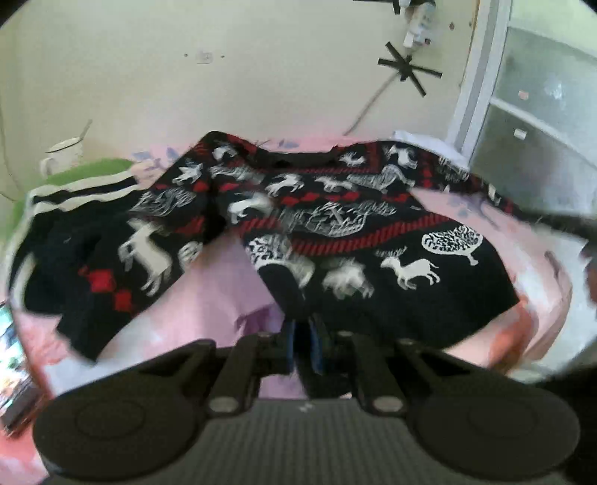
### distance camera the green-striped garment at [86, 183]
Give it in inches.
12.3 inches

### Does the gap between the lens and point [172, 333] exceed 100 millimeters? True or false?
True

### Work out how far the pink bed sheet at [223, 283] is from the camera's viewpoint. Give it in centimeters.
27.2 centimeters

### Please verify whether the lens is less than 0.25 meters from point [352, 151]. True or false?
False

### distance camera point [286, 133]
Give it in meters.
0.567 meters

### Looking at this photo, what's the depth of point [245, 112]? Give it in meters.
0.503 meters

